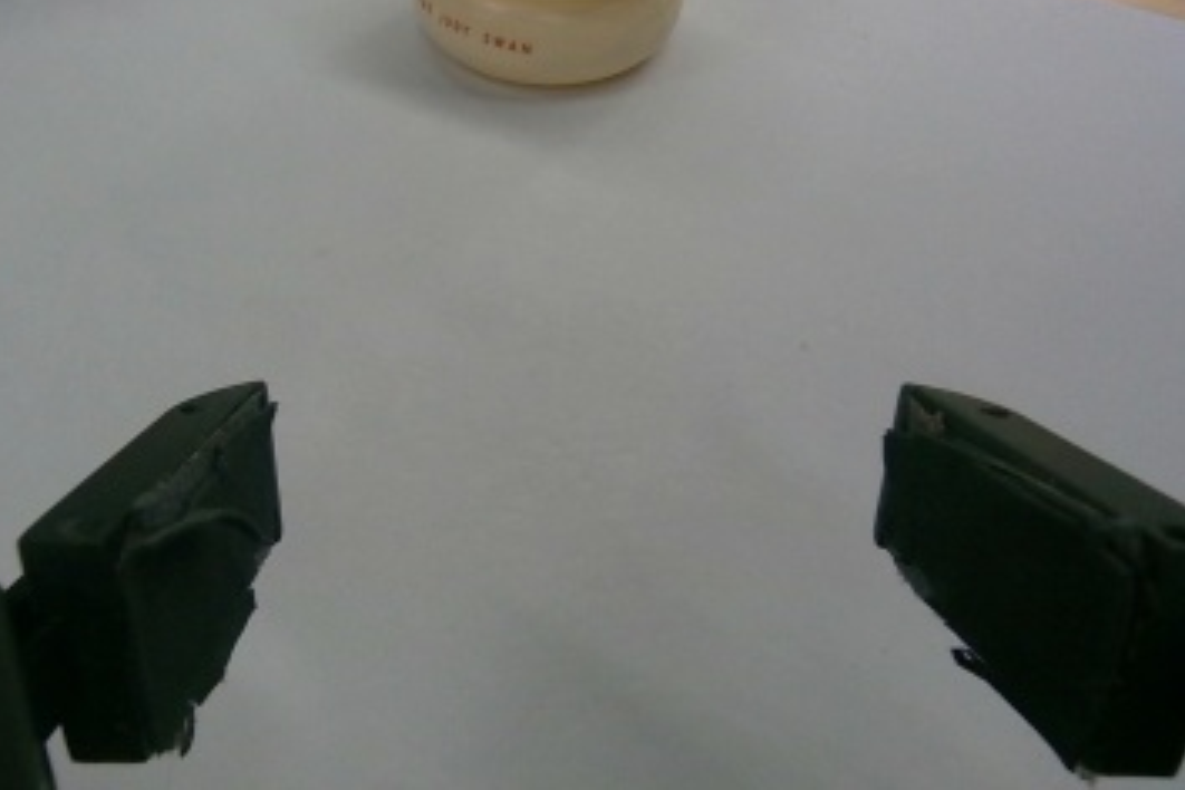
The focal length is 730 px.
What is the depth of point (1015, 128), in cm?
26.1
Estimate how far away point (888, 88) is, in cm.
27.3
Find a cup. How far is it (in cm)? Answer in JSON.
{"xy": [550, 35], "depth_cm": 24.6}
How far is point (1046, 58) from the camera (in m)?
0.285
